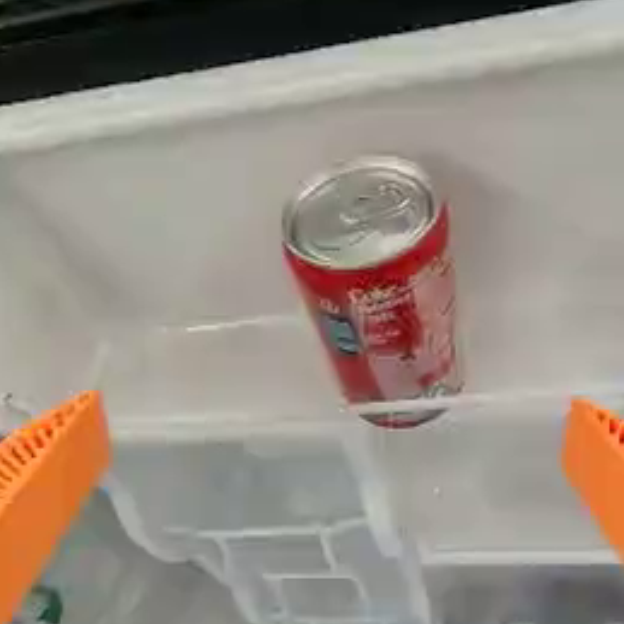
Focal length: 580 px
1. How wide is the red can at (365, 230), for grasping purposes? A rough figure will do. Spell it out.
Five centimetres.
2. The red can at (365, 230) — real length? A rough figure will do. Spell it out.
Nine centimetres.
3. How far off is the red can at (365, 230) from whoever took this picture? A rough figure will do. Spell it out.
Eighteen centimetres.
